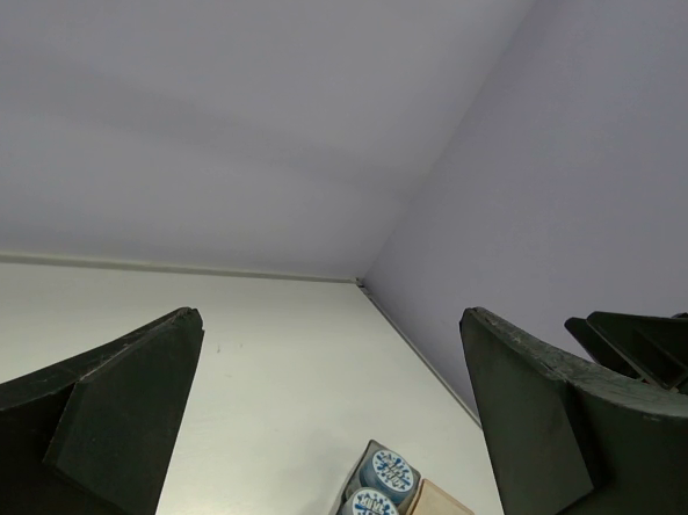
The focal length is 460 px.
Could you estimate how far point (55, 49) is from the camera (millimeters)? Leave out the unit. 540
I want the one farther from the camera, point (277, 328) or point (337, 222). point (337, 222)
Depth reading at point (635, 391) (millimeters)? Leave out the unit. 76
